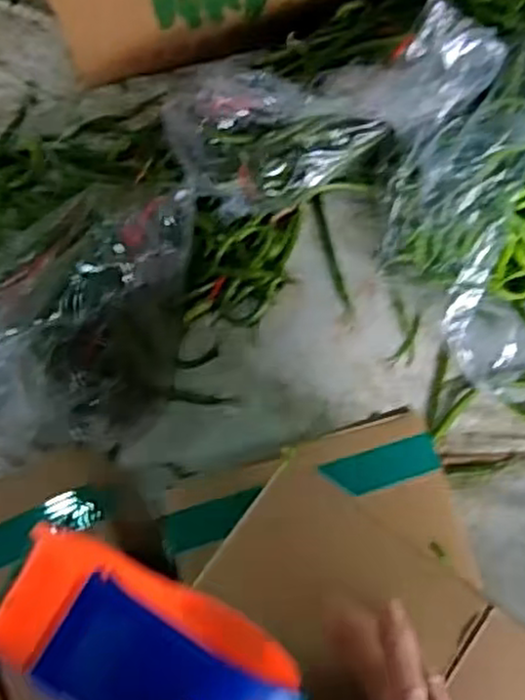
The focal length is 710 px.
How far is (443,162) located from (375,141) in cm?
12.4

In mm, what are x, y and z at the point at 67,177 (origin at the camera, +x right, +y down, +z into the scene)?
(-355, -318, 1310)

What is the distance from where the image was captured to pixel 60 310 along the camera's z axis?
1.071m

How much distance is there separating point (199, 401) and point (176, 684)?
0.860m

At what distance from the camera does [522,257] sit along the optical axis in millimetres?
1090

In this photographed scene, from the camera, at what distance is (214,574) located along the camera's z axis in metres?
0.445

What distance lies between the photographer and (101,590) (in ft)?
1.121

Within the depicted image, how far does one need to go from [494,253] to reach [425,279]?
131mm

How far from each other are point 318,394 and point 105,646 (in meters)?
0.849

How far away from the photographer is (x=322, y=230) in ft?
4.130

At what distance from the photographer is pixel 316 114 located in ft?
3.754

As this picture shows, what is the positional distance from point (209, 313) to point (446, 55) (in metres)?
0.548

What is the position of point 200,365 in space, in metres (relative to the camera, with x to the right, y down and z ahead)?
(-0.102, 0.025, 1.202)

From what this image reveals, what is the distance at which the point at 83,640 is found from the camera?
1.110ft

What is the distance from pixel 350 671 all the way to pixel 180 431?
80.4 centimetres

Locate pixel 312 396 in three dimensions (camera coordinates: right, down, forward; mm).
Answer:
(84, 76, 1170)

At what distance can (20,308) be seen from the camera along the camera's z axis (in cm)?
110.6

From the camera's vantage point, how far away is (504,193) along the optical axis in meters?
1.040
